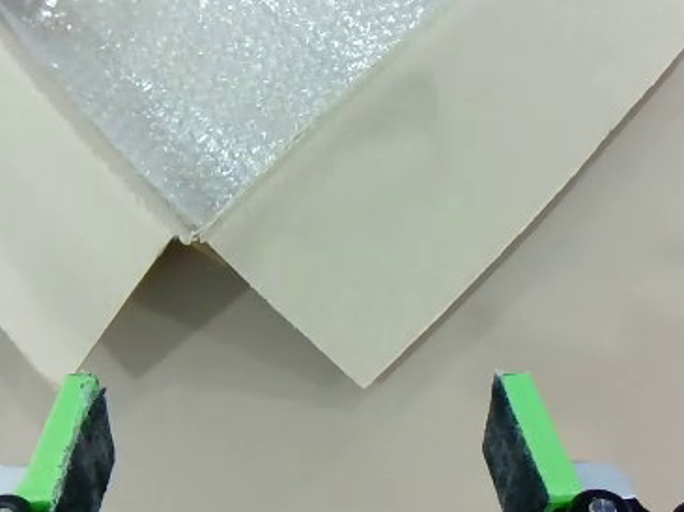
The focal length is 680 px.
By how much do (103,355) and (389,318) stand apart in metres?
0.176

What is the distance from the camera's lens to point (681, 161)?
1.284ft

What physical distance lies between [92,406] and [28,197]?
0.757 feet

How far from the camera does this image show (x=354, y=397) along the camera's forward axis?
0.381m

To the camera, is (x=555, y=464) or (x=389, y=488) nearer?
(x=555, y=464)

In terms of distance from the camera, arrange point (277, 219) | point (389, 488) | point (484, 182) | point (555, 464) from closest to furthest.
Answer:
point (555, 464) < point (277, 219) < point (484, 182) < point (389, 488)

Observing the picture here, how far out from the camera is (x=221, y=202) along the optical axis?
0.390 m

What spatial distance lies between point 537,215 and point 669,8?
0.501 feet

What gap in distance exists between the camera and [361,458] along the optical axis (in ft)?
1.232

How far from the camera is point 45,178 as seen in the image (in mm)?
306

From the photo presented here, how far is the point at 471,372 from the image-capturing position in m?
0.380

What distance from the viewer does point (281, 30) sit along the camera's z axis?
1.333 ft

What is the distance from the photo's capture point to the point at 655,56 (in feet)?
1.178

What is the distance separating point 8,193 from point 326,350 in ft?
0.604

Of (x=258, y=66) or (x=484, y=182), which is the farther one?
(x=258, y=66)

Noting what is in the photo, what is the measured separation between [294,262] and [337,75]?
141 millimetres

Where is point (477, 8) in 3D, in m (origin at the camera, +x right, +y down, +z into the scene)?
(0.067, -0.122, 0.316)

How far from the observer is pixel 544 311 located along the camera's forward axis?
38.3 centimetres

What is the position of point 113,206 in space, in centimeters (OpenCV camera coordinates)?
(-10.2, -2.1, 28.9)

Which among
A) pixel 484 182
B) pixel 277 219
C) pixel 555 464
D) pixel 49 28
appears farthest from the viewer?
pixel 49 28

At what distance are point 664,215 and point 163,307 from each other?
0.310m

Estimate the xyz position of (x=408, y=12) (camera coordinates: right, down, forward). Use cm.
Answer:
(4.2, -15.3, 40.6)

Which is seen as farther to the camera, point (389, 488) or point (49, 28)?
point (49, 28)
